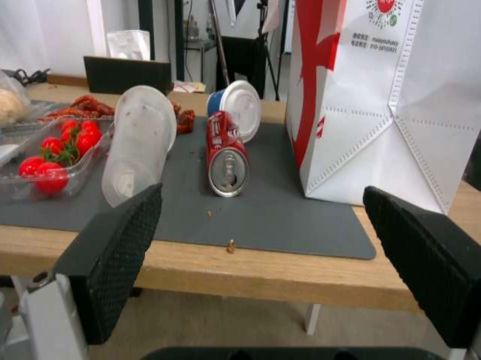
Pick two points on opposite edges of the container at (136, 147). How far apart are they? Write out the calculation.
Actual size ≈ 6.5 cm
Edges: (112, 142), (166, 153)
Size in the image = √((166 - 112)² + (153 - 142)²) = 55 px
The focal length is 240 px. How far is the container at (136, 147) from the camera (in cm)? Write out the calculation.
Distance from the camera = focal length · actual size / size in the image = 240 · 6.5 / 55 = 28.4 cm
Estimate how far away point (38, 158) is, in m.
0.312
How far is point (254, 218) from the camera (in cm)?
29.9
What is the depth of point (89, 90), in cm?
75.4
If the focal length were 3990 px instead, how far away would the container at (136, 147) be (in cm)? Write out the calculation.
Distance from the camera = focal length · actual size / size in the image = 3990 · 6.5 / 55 = 471.5 cm
